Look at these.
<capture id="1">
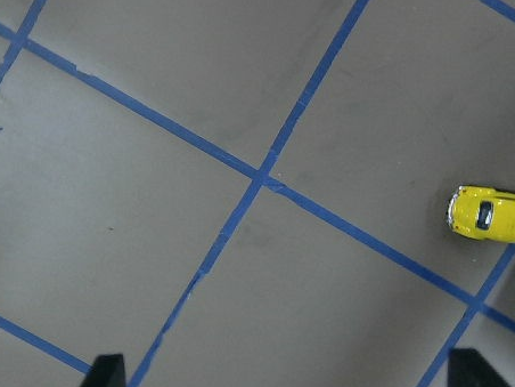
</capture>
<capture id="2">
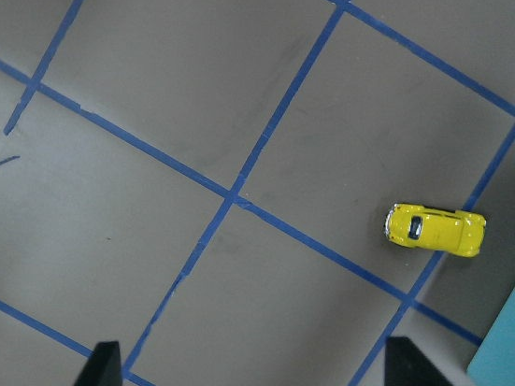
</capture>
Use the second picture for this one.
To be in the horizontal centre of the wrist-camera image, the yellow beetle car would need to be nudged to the left.
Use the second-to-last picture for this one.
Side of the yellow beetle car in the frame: right.
